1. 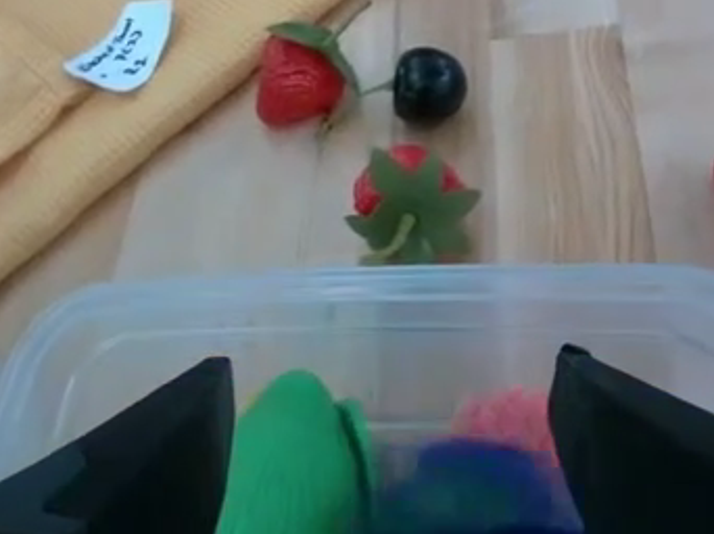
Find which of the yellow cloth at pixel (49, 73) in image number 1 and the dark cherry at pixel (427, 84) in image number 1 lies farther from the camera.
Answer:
yellow cloth
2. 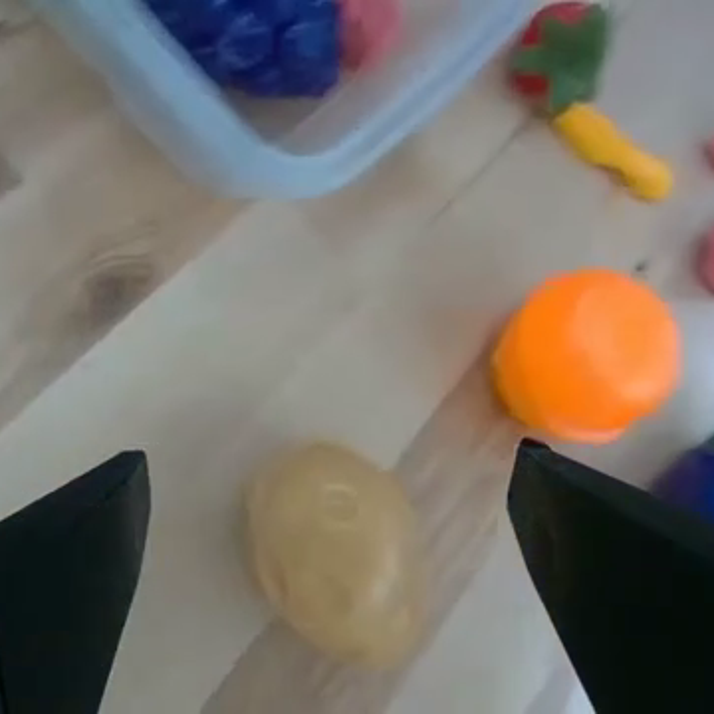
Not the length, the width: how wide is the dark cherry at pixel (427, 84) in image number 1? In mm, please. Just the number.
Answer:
24
